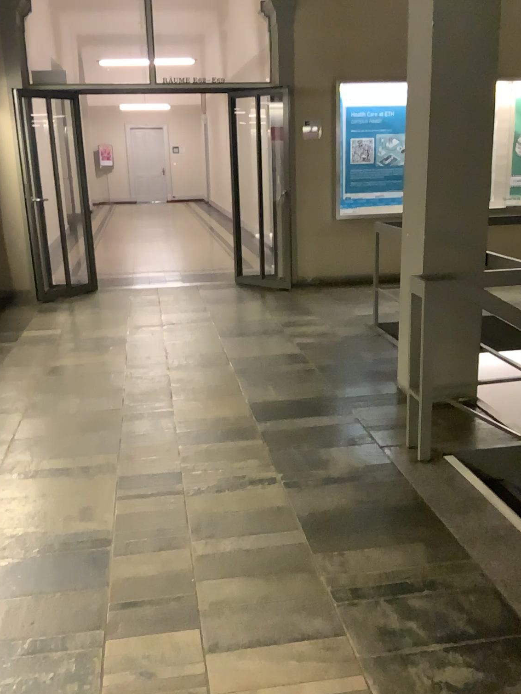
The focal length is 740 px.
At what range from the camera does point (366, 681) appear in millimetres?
2095

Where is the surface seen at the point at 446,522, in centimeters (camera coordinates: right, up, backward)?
(76, -72, -298)

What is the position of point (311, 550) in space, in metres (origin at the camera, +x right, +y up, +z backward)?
(0.20, -0.79, -2.82)

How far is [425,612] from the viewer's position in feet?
7.88

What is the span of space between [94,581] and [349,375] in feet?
8.69

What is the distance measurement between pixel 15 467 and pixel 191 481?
3.02 ft

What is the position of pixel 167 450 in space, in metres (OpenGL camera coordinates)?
(-0.48, -0.54, -3.79)

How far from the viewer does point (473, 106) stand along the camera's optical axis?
13.1ft

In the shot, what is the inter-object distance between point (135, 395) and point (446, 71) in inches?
103

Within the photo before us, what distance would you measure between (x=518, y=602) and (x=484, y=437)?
143 cm

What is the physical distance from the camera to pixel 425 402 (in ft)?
12.9

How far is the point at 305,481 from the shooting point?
3404mm

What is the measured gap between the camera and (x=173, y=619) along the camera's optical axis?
2421 mm

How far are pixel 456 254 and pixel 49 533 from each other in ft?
8.49

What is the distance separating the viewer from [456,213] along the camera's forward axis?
4108mm

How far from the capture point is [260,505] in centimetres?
319

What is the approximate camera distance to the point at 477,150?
13.3 ft

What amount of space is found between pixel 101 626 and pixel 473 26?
135 inches
